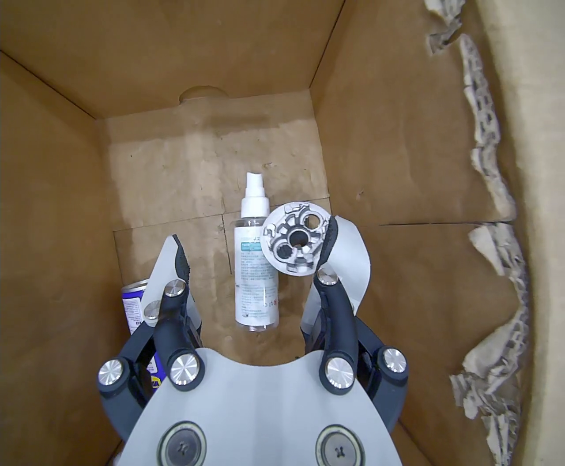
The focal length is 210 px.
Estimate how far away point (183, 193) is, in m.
0.209
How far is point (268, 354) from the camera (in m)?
0.210
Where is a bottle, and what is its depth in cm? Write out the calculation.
Location: (256, 282)
Edge pixels: (254, 173), (257, 331)
Size in pixels = √((257 - 254)² + (331 - 173)²) = 158 px
Real size ≈ 13.3 cm
Distance = focal length × real size / size in pixels = 210 × 13.3 / 158 = 17.7 cm
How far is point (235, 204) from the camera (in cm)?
21.0
